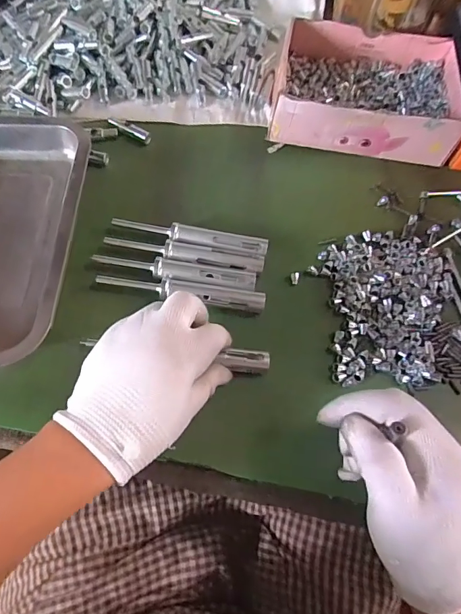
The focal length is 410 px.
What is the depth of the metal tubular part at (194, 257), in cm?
36.6
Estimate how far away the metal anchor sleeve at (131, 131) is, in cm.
43.1
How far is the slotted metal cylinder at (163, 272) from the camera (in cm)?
35.7
